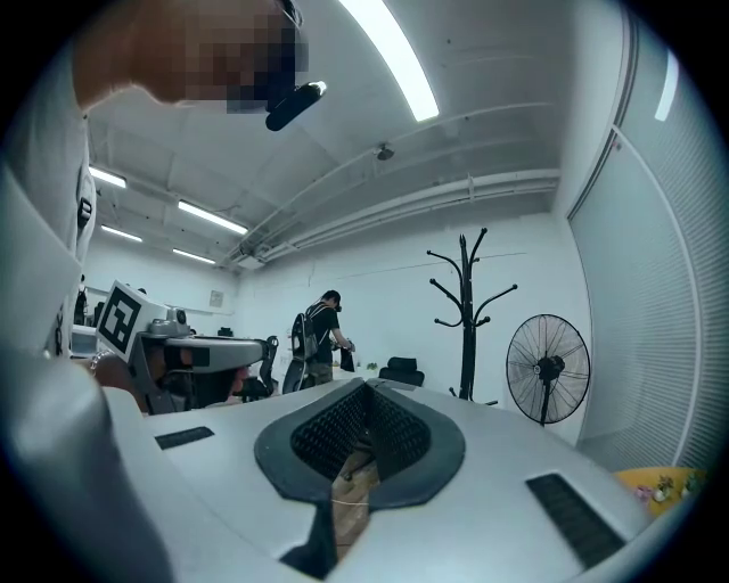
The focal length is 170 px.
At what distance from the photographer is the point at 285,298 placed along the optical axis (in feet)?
11.53

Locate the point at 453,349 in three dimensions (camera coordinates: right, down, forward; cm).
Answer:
(95.5, 60.7, 167.7)

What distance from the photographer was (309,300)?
10.096 feet

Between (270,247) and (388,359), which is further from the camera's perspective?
(270,247)

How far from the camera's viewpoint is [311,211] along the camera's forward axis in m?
2.97

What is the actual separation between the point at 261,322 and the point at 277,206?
280.9cm

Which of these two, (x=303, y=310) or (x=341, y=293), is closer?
(x=341, y=293)

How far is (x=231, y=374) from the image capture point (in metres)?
0.16

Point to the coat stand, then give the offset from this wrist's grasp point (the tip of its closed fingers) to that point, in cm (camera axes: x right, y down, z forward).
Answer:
(466, 315), offset (40.1, 3.8, 50.2)

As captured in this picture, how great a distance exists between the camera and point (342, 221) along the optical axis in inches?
86.98

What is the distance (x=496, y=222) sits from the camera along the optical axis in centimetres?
164.8

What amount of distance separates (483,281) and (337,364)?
2186 mm

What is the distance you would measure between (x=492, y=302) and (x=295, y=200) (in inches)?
135.32

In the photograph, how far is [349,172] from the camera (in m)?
2.27

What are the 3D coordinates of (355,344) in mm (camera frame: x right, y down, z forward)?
(-131, 732, 2357)

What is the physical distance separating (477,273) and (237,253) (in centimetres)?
502.0

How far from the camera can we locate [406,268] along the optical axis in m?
2.19

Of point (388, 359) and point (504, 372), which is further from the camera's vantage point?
point (388, 359)
